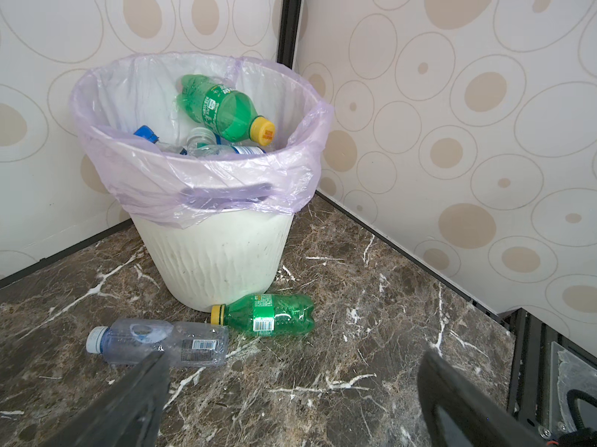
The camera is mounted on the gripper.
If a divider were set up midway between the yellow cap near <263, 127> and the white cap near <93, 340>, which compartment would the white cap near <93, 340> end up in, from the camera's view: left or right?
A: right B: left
B
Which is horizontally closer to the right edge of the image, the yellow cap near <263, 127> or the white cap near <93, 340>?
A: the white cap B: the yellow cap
B
